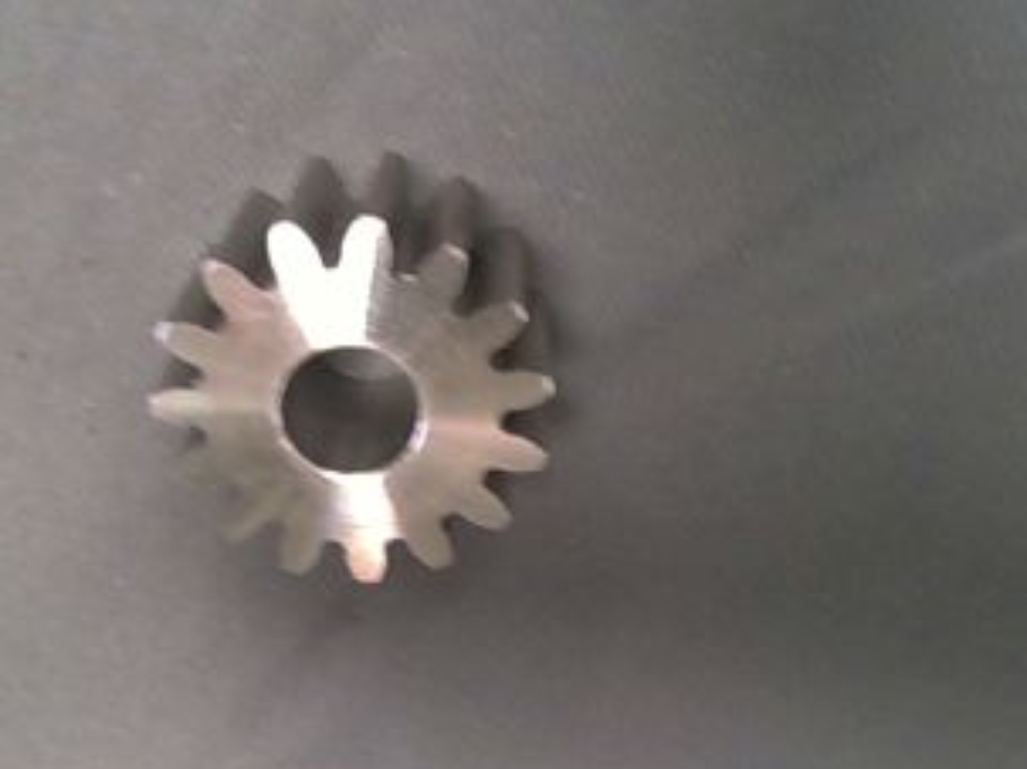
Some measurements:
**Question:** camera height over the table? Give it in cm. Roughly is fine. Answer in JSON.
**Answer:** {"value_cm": 15}

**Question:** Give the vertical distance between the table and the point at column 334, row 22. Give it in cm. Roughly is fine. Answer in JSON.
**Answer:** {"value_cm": 0}

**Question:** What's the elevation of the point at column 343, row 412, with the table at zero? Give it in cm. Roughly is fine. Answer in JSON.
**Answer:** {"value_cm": 2}

